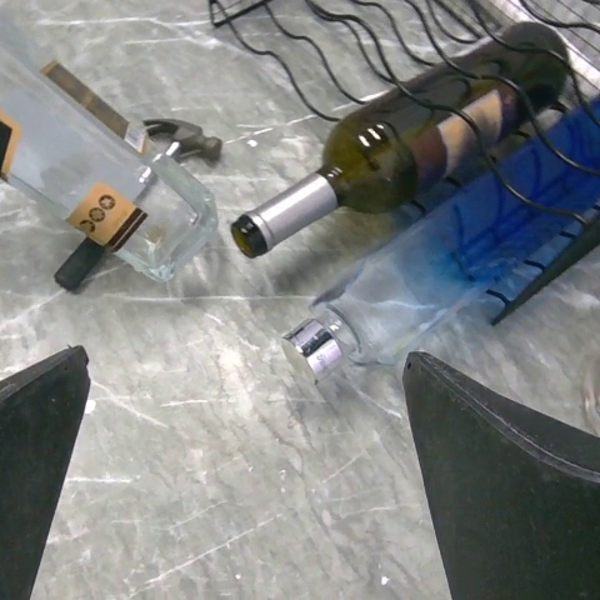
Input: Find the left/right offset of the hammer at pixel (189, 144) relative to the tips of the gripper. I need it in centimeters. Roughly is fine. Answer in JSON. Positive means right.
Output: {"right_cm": -6}
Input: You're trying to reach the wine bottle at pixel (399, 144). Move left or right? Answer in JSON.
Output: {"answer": "right"}
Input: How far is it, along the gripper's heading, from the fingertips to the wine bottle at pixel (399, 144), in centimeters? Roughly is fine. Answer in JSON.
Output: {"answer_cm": 23}
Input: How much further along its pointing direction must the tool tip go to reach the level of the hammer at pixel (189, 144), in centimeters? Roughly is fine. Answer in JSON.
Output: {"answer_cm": 30}
